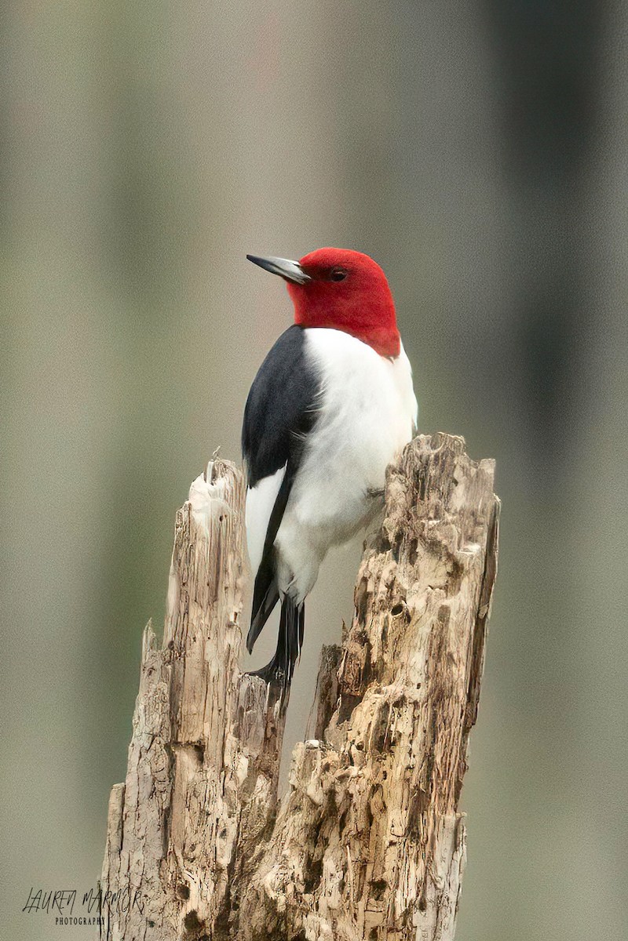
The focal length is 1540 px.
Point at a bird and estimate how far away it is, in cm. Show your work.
Location: (321, 432)
Endpoints: (272, 681), (355, 251)
Apparent span = sqrt((355 - 272)^2 + (681 - 251)^2) = 438 px
Real span ≈ 19.0 cm
Depth = focal length * real span / apparent span = 1540 * 19.0 / 438 = 66.8 cm
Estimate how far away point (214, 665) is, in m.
0.599
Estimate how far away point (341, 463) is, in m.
0.664
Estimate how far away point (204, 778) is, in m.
0.588
